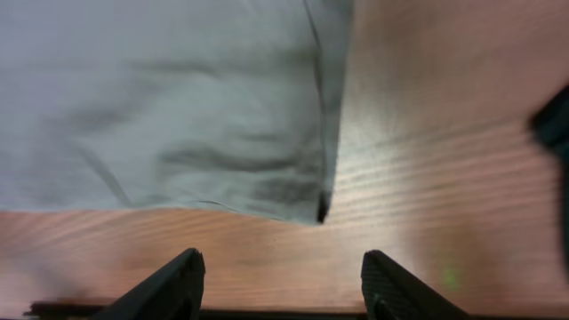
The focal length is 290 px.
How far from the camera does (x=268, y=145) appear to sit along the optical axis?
0.203 metres

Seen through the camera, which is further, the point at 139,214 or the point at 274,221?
the point at 139,214

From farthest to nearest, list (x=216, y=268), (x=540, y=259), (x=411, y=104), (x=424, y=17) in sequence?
1. (x=216, y=268)
2. (x=540, y=259)
3. (x=411, y=104)
4. (x=424, y=17)

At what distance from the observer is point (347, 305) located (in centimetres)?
29.7

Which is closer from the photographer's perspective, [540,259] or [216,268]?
[540,259]

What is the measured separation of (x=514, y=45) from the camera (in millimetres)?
139

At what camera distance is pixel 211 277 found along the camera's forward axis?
321 millimetres

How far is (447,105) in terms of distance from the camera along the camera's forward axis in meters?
0.161

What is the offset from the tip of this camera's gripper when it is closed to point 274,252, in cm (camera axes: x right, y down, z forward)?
(-0.7, 5.4, 17.7)

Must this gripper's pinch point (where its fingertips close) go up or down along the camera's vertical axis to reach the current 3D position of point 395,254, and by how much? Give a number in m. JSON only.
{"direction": "down", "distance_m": 0.045}

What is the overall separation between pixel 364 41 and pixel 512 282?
228 mm

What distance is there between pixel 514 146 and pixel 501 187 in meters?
0.031

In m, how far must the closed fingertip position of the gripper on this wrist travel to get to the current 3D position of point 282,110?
0.112

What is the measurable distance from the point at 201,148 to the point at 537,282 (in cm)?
28.1

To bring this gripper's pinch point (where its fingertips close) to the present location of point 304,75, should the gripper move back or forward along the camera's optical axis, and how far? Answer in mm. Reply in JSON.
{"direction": "forward", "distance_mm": 74}

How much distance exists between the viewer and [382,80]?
161 mm

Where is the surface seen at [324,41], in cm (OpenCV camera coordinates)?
(2.3, -6.4, 15.6)

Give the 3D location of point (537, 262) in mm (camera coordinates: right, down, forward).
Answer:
(190, 77, 213)

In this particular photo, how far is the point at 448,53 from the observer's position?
14.7 centimetres

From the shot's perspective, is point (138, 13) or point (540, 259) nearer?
point (138, 13)

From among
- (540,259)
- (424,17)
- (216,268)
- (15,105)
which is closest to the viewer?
(424,17)

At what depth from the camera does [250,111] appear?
0.190 m

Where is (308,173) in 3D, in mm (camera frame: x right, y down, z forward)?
(19, 11, 210)

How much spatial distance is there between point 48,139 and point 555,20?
1.141ft

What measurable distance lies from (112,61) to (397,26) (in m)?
0.177

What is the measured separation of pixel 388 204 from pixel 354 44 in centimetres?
11.7

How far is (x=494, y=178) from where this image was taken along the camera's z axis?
0.593ft
